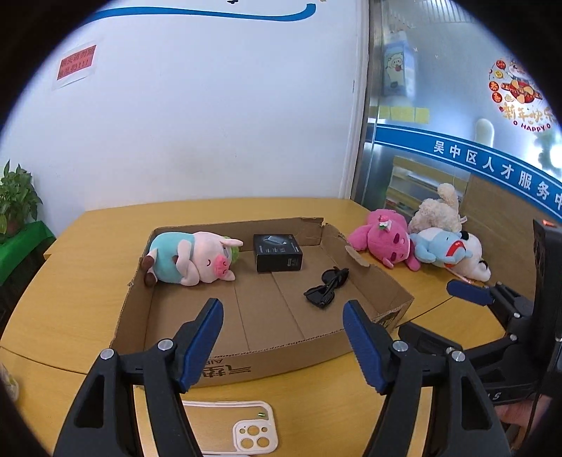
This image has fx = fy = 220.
From the viewpoint of this photo, the spot at <256, 257> is 457 mm away.
The estimated depth of the spot at <444, 138> from the camera is 588 mm.
The camera depth at the spot at <196, 282> is 387 mm.
Along the camera's viewing axis, the spot at <199, 349> is 80 mm out.
The Euclidean distance from the spot at <256, 257> to the spot at <358, 70> measures 1066 mm.
How much farther the spot at <358, 70> is than the spot at <165, 90> from the camera: 185 mm.
Measured from the camera, the spot at <248, 168> is 894 mm away.
Going straight from the spot at <165, 90> to the spot at <248, 168> covers 511 mm.
